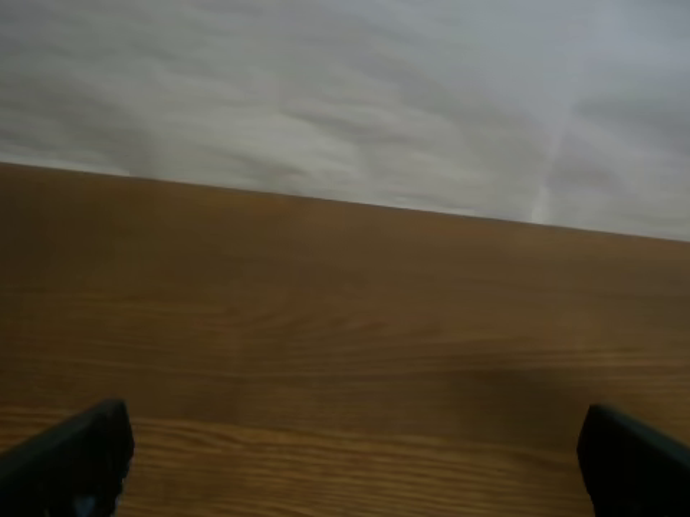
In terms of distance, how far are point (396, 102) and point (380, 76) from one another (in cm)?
3.7

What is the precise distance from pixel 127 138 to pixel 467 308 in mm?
486

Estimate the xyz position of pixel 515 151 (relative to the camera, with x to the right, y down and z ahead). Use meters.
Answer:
(0.225, -0.142, 0.613)

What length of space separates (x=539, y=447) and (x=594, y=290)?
26.0 centimetres

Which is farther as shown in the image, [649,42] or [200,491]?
[649,42]

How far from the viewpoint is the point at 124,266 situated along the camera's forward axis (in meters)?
0.455

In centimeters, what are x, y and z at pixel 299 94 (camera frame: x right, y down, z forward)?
(-5.6, -20.6, 58.5)

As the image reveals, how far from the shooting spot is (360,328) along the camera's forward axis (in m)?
0.412

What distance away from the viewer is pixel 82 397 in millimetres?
316

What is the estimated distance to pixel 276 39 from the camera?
554 millimetres

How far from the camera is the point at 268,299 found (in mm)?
435

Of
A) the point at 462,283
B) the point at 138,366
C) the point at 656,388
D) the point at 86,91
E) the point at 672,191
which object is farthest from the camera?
the point at 672,191

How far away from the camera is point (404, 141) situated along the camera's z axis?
61.1 centimetres

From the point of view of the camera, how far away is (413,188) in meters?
0.645

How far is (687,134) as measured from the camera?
1.948ft

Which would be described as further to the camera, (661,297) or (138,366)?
(661,297)

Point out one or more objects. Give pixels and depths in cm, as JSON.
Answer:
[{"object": "pale wall", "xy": [360, 86], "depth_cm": 57.8}]

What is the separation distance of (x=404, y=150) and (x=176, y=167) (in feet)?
1.021
